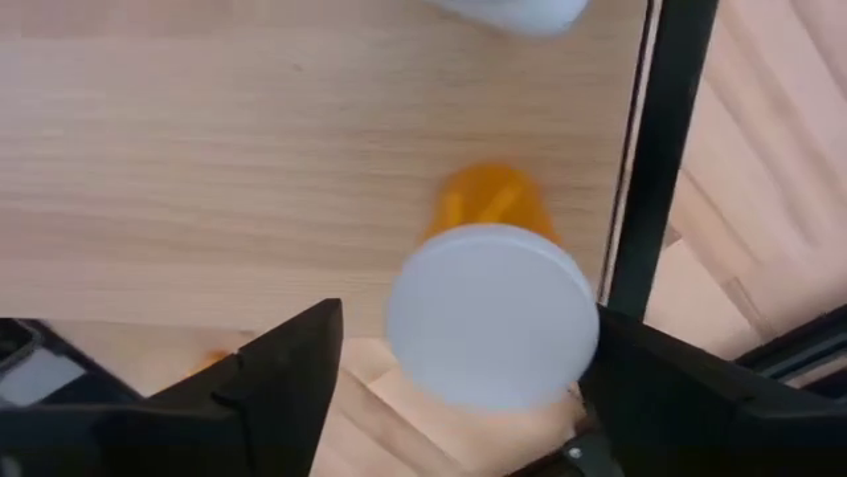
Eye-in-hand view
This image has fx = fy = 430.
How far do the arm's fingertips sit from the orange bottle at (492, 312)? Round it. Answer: 1 in from the fingertips.
